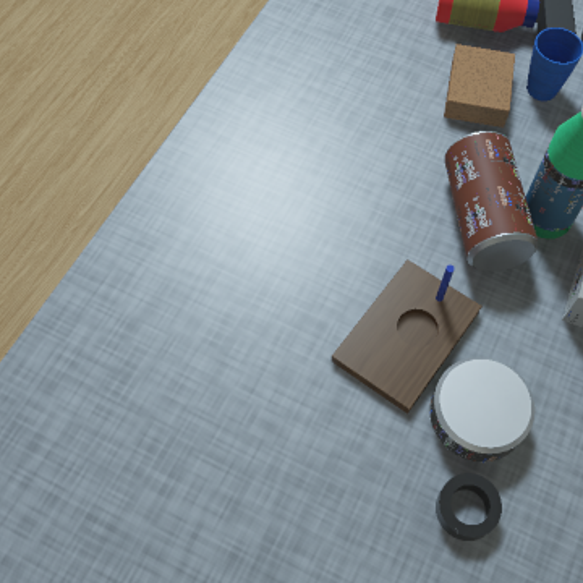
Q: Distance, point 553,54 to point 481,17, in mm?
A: 90
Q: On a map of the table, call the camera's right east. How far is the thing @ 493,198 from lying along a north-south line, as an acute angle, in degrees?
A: 4
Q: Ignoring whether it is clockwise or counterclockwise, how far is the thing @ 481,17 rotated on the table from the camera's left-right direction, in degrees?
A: 12
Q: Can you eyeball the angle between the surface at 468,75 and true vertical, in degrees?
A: 90
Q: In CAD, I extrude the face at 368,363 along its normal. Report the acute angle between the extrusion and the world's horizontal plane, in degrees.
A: 90
